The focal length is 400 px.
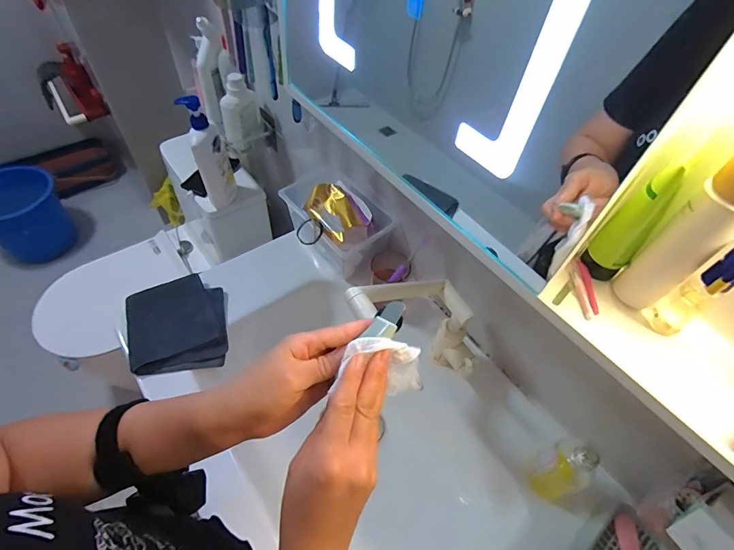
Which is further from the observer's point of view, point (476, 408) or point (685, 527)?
point (476, 408)

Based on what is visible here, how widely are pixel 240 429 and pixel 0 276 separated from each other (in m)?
2.10

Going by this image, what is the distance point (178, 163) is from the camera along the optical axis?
122.5cm

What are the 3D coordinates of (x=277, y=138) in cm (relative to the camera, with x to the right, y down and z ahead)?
(-24.2, -36.8, 106.6)

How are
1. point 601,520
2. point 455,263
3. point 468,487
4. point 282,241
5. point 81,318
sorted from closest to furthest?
point 601,520 → point 468,487 → point 455,263 → point 282,241 → point 81,318

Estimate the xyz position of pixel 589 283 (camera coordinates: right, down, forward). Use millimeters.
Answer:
(214, 8, 380)

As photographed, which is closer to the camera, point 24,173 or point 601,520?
point 601,520

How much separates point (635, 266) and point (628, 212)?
0.05 m

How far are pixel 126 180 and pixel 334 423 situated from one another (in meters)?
2.18

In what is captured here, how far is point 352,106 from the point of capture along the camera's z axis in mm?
2555

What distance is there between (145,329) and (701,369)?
2.430 ft

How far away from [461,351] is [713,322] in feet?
1.11

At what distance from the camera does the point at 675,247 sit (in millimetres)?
315

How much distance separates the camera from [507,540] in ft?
1.80

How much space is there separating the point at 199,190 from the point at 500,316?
814 mm

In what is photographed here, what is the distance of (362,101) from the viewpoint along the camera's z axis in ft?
8.21

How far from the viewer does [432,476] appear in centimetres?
66.4

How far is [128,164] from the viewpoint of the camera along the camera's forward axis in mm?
1965

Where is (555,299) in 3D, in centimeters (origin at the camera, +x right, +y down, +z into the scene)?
(17.7, 2.3, 37.1)

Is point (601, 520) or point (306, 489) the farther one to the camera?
point (601, 520)

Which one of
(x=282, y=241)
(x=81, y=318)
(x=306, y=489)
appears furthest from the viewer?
(x=81, y=318)

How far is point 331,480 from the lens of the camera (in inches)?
10.63

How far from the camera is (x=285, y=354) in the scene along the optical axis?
31.8 cm
